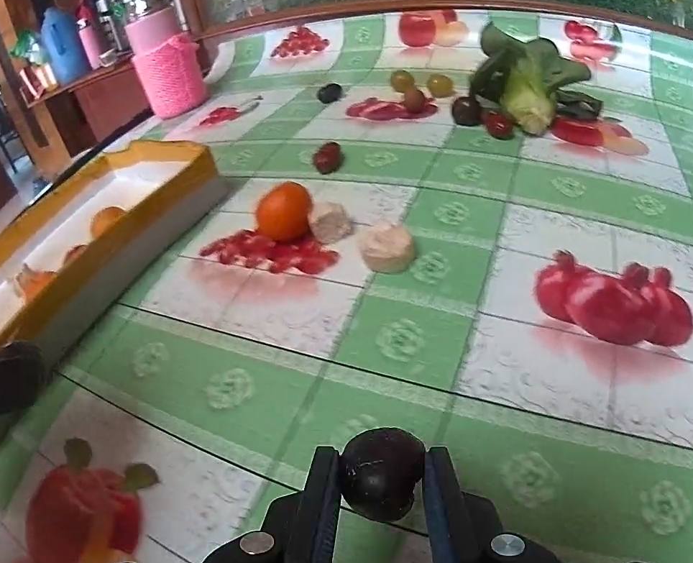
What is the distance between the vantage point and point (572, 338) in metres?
0.18

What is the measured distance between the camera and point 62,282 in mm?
217

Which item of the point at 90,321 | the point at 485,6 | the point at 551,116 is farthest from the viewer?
the point at 485,6

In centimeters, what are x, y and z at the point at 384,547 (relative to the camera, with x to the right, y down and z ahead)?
(1.2, 9.0, 13.1)

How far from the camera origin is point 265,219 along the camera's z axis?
0.819 ft

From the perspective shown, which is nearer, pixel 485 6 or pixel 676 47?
pixel 676 47

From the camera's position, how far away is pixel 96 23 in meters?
1.35

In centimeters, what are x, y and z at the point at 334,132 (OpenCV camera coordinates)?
(-1.1, -13.0, 37.0)

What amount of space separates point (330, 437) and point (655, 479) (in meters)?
0.13

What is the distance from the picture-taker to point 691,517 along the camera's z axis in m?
0.11

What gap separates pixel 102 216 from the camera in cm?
29.6

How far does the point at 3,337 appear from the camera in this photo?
7.38 inches

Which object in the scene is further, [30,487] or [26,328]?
[26,328]

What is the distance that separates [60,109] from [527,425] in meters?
2.35

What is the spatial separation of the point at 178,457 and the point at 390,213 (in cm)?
18.1

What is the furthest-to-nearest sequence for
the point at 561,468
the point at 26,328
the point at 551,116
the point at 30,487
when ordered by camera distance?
1. the point at 551,116
2. the point at 26,328
3. the point at 30,487
4. the point at 561,468

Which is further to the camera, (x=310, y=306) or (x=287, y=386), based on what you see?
(x=310, y=306)

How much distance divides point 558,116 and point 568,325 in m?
0.25

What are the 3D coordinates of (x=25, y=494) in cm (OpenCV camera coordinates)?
(-17.1, 10.1, 16.5)

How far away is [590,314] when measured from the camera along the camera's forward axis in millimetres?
187

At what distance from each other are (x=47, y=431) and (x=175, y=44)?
1.498 ft

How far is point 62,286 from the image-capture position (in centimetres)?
21.9

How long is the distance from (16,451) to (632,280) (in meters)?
0.35
